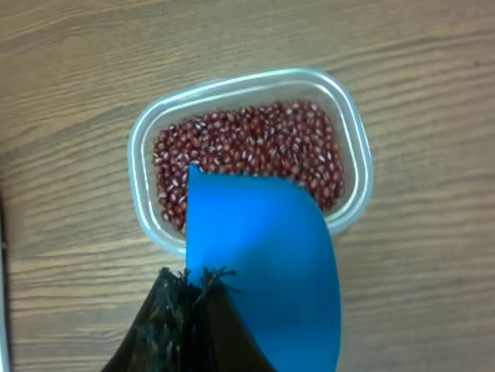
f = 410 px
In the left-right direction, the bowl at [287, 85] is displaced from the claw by 6.1 cm right.
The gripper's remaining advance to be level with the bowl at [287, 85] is 20.7 cm.
